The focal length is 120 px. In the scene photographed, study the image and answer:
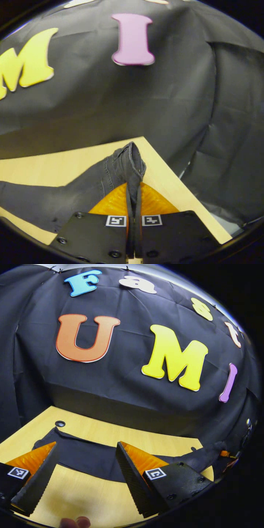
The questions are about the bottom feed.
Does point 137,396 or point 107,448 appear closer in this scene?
point 107,448

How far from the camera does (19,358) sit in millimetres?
404

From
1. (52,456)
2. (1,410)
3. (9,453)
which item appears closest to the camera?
(52,456)

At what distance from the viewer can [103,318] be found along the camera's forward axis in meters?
0.447

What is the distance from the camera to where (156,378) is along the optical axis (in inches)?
21.89

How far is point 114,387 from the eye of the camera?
1.838 feet

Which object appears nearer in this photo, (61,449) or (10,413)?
(61,449)

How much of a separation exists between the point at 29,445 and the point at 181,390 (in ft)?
2.454

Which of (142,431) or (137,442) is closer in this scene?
(137,442)

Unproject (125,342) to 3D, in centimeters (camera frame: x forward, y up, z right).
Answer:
(49.4, 27.4, -1.2)

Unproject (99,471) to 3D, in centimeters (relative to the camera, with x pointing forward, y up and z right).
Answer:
(31.2, -29.3, -8.5)

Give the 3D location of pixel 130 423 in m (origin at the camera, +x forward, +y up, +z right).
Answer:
(0.670, -0.181, -0.004)

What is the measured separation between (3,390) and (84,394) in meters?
0.504

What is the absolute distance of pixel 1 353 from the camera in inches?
11.21

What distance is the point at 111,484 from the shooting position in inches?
10.96

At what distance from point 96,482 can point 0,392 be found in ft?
2.377

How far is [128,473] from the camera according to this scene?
0.307 feet

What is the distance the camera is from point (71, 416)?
585 mm

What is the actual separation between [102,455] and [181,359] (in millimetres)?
593

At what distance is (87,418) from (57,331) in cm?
58.9

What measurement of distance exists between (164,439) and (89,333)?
0.787 metres

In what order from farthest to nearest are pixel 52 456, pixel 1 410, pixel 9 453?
1. pixel 1 410
2. pixel 9 453
3. pixel 52 456

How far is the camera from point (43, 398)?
0.578 meters
